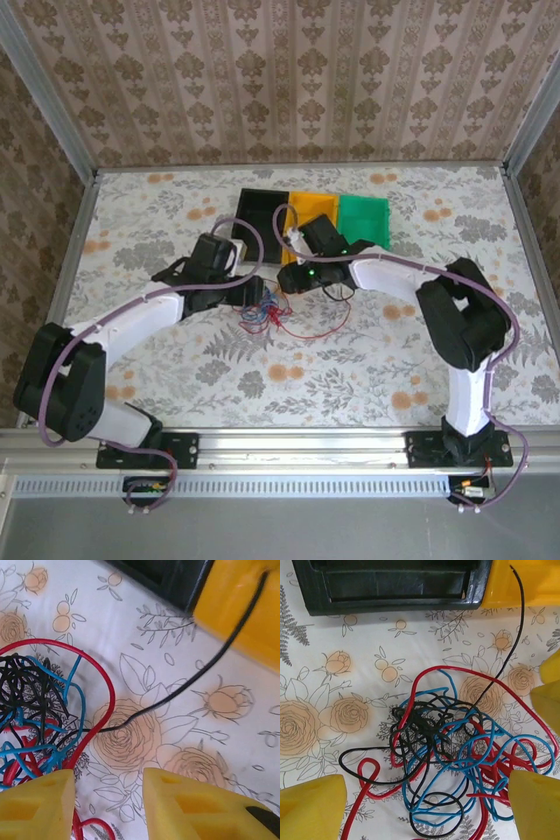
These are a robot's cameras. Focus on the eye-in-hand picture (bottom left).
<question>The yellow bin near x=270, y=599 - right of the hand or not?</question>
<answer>yes</answer>
